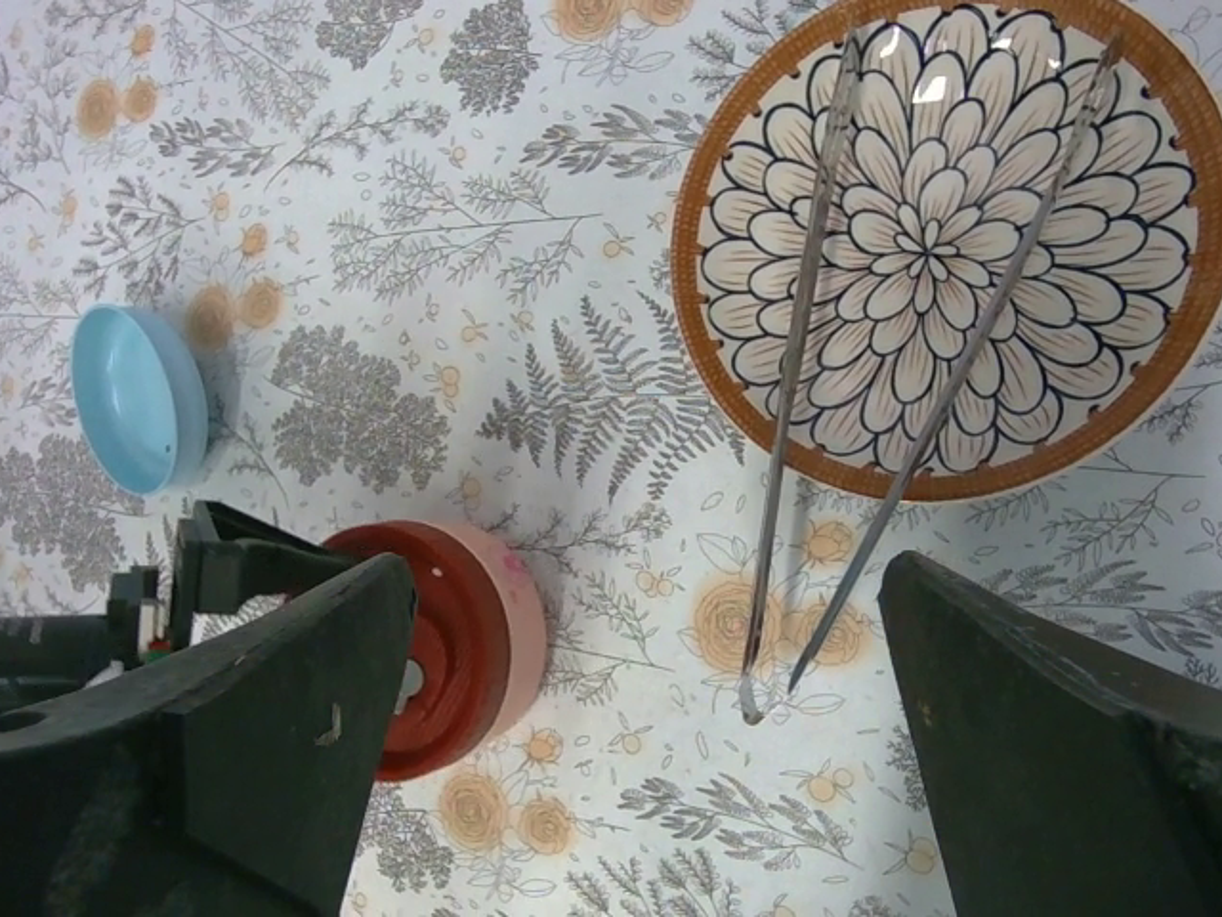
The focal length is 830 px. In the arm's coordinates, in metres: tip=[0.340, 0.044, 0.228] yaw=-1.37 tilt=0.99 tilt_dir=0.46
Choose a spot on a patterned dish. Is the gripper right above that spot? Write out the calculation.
Patterned dish: at (949, 161)
Spot straight below the gripper: (840, 539)
Error right in the image ≈ 0.049 m
Error up in the image ≈ 0.154 m
Image right, in the arm's axes = (cos(yaw), sin(yaw)) = (cos(-1.37), sin(-1.37)) = (0.199, -0.980)
Image up, in the arm's axes = (-sin(yaw), cos(yaw)) = (0.980, 0.199)
Move = error right × image right + error up × image up = 0.049 × (0.199, -0.980) + 0.154 × (0.980, 0.199) = (0.161, -0.017) m
New position = tip + move = (0.340, 0.044) + (0.161, -0.017) = (0.501, 0.027) m
Length of the move = √(0.161² + (-0.017)²) = 0.162 m
Lined up (within 0.02 m)? 0.162 ≥ 0.02, so no
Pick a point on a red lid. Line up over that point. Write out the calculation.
Red lid: at (461, 621)
Spot straight below the gripper: (840, 539)
Error right in the image ≈ -0.150 m
Error up in the image ≈ -0.035 m
Image right, in the arm's axes = (cos(yaw), sin(yaw)) = (cos(-1.37), sin(-1.37)) = (0.199, -0.980)
Image up, in the arm's axes = (-sin(yaw), cos(yaw)) = (0.980, 0.199)
Move = error right × image right + error up × image up = -0.150 × (0.199, -0.980) + (-0.035) × (0.980, 0.199) = (-0.064, 0.140) m
New position = tip + move = (0.340, 0.044) + (-0.064, 0.140) = (0.276, 0.184) m
Length of the move = √((-0.064)² + 0.140²) = 0.154 m
Lined up already (within 0.02 m)? 0.154 ≥ 0.02, so no
